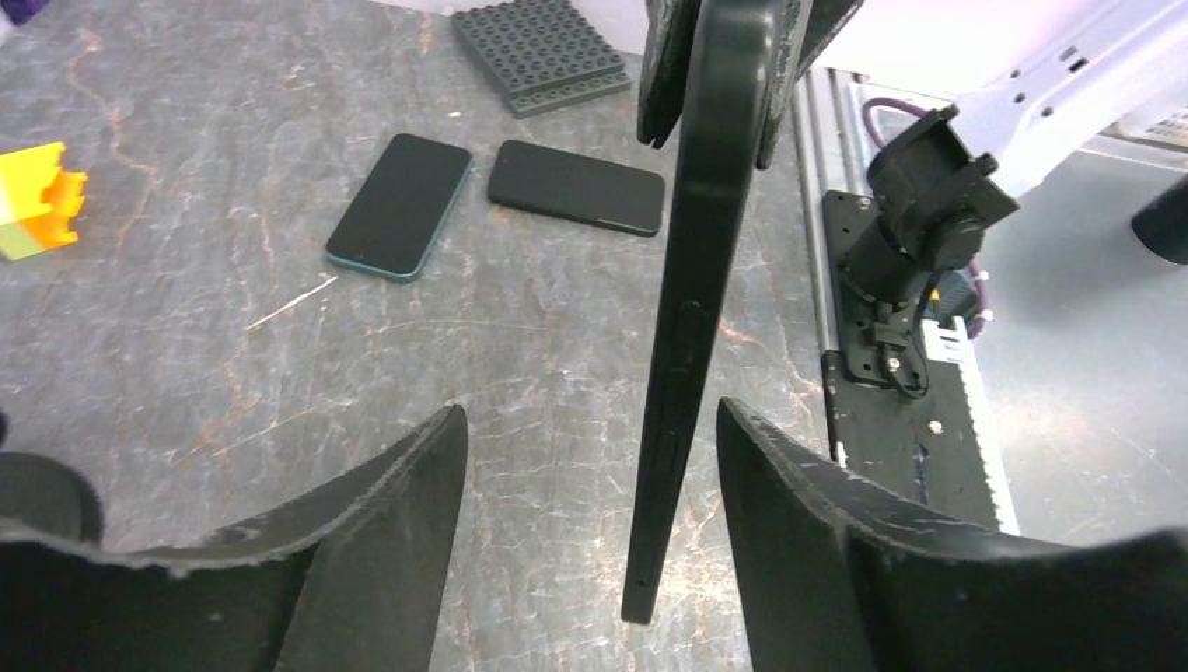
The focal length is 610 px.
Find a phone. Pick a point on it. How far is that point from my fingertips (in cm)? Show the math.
Where the fingertips would meet: pixel (595, 414), depth ≈ 14.9 cm
Phone: pixel (385, 234), depth ≈ 45.3 cm
Ahead = object depth - fingertip depth = 45.3 - 14.9 = 30.4 cm
Right of the fingertips ≈ -16.1 cm
Down from the fingertips ≈ -9.6 cm
Total distance = sqrt(ahead^2 + right^2 + down^2) = sqrt(30.4^2 + (-16.1)^2 + (-9.6)^2) = 35.7 cm
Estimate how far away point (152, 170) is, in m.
0.462
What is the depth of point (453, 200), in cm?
48.5
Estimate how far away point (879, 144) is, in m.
0.620
